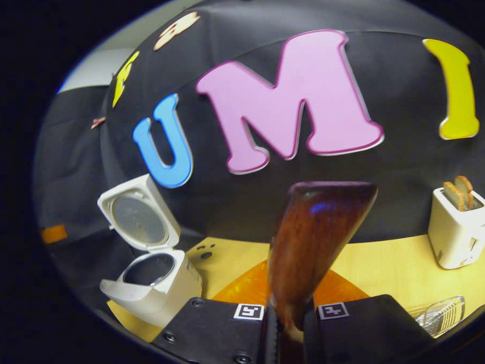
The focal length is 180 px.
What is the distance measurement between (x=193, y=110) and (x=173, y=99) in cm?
8.8

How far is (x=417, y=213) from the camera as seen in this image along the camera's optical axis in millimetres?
290

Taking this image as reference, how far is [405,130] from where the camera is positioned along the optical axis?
0.741 feet

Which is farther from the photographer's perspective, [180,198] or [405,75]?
[180,198]

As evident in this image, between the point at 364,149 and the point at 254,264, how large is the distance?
20.37 inches

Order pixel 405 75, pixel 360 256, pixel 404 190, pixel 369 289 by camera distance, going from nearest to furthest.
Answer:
pixel 405 75, pixel 369 289, pixel 404 190, pixel 360 256

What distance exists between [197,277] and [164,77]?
682 mm

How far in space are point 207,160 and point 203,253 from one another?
1.616 feet

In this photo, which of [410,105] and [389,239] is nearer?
[410,105]

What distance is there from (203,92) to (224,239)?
0.69 meters

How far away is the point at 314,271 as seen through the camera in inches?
2.14

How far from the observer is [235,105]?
36.9 cm

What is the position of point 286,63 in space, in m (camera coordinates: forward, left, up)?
(0.271, -0.072, 0.283)

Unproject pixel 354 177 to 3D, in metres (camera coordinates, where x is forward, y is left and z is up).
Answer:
(0.341, -0.258, 0.013)

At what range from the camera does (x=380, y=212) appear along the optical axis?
35.2 centimetres

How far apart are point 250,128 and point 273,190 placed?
7.59 inches

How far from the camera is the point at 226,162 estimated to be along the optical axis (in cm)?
46.3

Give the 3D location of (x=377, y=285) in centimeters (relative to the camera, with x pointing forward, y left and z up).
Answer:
(23.5, -29.1, -28.1)

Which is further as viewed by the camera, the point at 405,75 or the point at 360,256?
the point at 360,256

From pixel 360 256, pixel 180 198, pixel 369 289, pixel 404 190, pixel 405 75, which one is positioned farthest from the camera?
pixel 180 198

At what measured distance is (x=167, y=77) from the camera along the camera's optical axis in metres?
0.40

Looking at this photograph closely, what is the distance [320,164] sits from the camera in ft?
1.18

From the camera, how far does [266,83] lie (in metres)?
0.31
